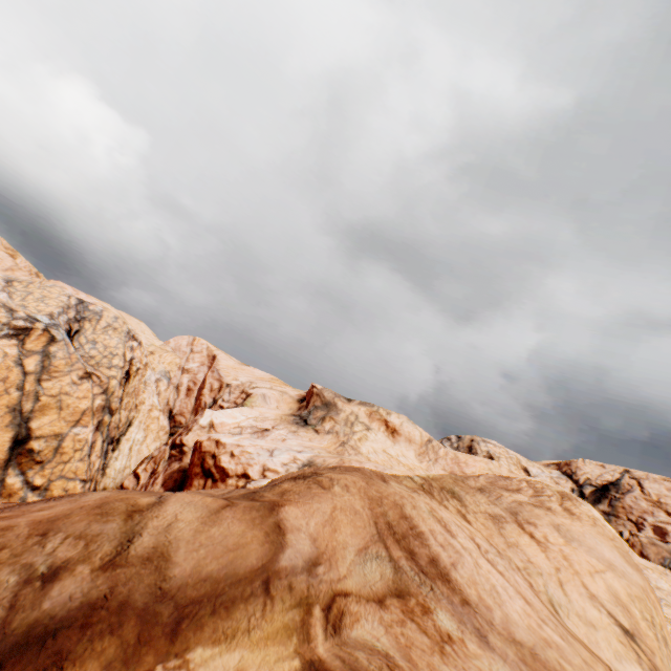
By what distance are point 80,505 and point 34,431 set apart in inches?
1050

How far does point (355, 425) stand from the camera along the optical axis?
1423 inches

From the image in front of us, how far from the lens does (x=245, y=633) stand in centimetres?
361

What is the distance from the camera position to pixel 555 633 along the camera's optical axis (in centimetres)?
496

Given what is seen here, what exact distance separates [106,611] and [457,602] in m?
4.50

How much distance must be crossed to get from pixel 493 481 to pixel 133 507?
1013 centimetres

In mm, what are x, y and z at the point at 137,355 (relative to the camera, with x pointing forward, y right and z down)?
(34438, -20286, 2099)

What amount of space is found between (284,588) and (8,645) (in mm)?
2576

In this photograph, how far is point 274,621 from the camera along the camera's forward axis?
150 inches

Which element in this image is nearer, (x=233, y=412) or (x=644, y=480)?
(x=233, y=412)

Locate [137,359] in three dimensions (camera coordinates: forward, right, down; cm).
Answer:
(3434, -2023, 241)

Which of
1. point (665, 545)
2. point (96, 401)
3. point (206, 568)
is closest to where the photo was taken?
point (206, 568)

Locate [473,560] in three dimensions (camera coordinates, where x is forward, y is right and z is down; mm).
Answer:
(6090, 2503, 4082)

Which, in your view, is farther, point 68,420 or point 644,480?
point 644,480

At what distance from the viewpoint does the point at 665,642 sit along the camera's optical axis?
6.36 meters

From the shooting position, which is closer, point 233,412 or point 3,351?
point 3,351

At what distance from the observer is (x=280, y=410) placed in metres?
39.5

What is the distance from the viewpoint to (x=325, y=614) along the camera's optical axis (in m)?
4.19

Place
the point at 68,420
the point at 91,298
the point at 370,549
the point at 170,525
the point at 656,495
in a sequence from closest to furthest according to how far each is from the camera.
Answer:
the point at 170,525 → the point at 370,549 → the point at 68,420 → the point at 91,298 → the point at 656,495

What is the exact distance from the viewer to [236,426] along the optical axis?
3375 centimetres

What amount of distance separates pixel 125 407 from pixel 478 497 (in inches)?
1376

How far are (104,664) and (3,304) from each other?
30.2 metres

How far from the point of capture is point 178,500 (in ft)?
17.1
